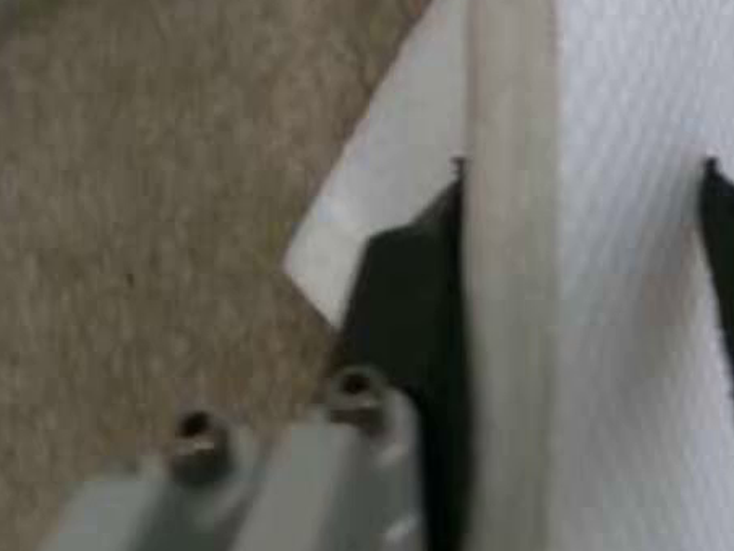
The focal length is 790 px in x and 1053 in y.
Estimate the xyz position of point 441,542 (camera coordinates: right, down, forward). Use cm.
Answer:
(0.9, 2.4, 9.6)

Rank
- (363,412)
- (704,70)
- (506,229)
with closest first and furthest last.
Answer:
(363,412) → (506,229) → (704,70)

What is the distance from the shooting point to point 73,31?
0.14m

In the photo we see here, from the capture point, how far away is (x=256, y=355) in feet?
0.48

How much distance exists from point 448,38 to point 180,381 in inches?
2.63

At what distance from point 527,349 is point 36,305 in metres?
0.08

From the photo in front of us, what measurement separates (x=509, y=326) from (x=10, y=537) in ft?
0.27

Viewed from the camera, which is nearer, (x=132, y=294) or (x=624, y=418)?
(x=624, y=418)

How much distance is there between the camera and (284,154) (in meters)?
0.15

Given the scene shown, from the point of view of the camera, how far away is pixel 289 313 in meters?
0.15

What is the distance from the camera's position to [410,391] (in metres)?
0.09

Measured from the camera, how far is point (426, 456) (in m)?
0.09

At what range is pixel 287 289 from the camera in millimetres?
147

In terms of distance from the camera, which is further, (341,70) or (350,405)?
(341,70)

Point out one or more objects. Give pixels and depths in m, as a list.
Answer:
- white slipper (655, 55): 0.122 m

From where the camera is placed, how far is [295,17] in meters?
0.15

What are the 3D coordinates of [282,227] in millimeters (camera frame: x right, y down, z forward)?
(-14, -7, 147)
